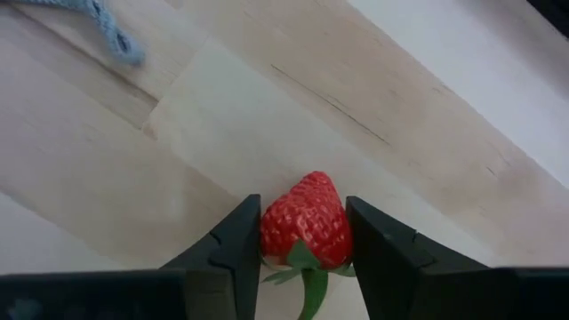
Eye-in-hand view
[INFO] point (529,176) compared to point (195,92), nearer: point (195,92)
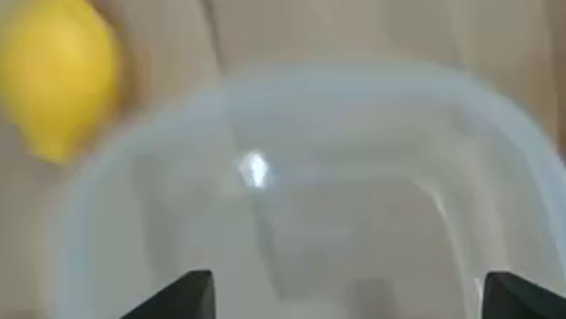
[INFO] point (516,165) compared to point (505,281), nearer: point (505,281)
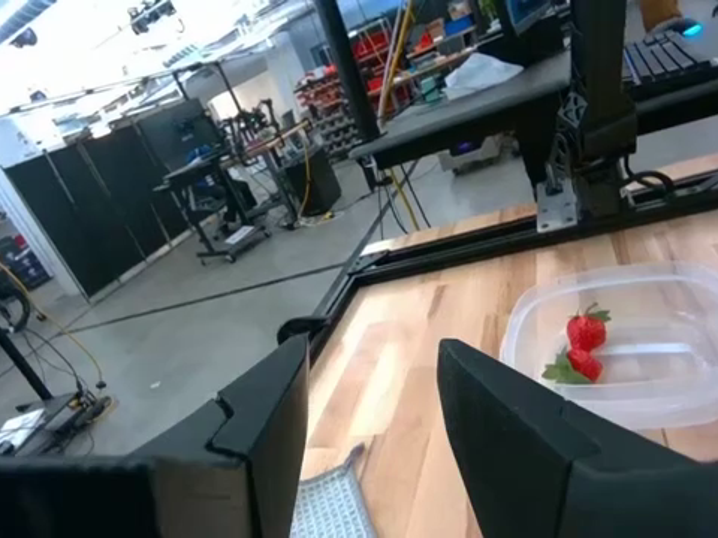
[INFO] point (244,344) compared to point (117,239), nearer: point (244,344)
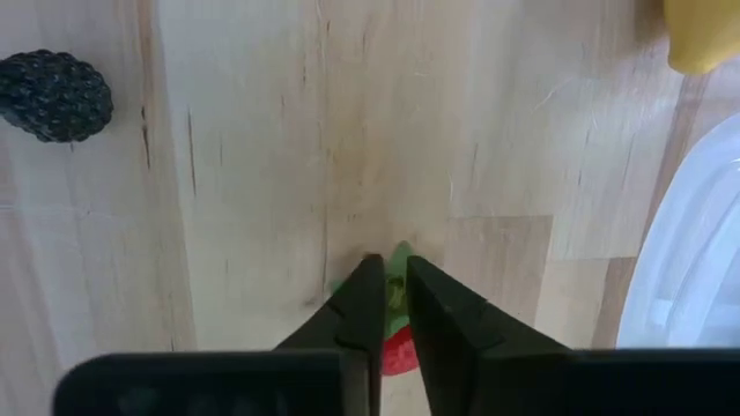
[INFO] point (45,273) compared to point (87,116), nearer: point (87,116)
